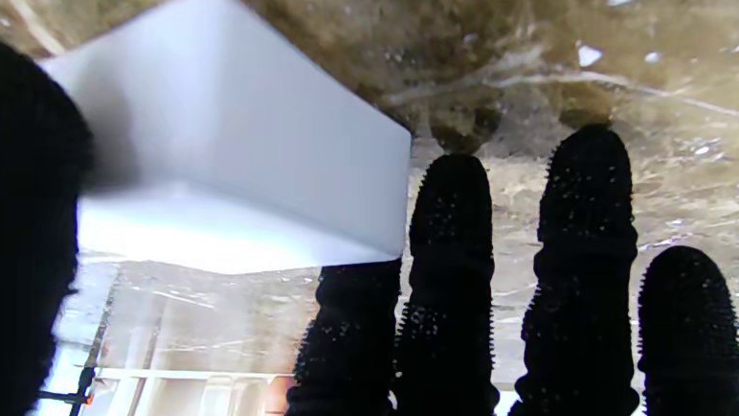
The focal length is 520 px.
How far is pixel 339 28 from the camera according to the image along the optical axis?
100 mm

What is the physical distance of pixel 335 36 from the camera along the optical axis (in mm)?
101

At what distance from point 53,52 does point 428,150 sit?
85 mm

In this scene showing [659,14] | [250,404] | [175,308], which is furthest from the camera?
[250,404]

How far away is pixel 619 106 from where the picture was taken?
0.107 meters

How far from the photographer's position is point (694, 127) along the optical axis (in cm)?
10.8

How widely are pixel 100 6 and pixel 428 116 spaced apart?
6.7 centimetres

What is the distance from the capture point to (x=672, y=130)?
0.364 feet

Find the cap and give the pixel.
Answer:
[230,150]

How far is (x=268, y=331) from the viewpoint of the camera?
1.312 feet

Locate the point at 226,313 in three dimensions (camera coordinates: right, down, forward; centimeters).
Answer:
(-9.6, 7.2, 35.9)

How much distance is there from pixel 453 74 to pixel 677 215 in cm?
8.5

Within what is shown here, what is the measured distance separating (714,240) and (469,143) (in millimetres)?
91

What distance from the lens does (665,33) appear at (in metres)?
0.088

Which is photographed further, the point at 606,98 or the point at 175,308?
the point at 175,308

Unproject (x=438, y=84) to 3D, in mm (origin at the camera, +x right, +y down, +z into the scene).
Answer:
(15, -25, 109)

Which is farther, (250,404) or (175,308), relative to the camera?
(250,404)

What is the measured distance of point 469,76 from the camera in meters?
0.105
